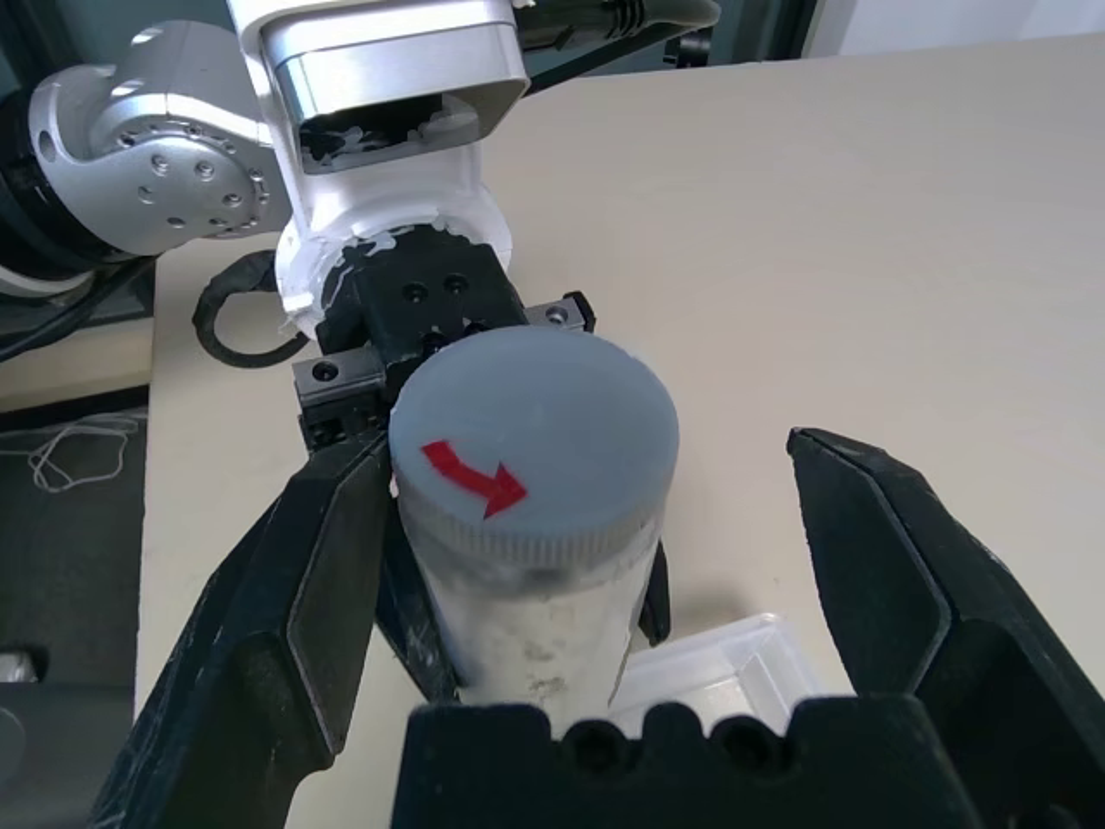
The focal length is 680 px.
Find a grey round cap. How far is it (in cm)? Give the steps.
Position in the image: (536, 436)
Edge pixels: (390, 424), (673, 467)
Size in pixels = √((673 − 390)² + (467 − 424)²) = 286 px
True size ≈ 4.8 cm
Depth = focal length × true size ÷ size in pixels = 680 × 4.8 ÷ 286 = 11.4 cm
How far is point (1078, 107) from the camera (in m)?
0.736
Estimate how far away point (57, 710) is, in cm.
41.6
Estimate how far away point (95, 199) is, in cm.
22.6
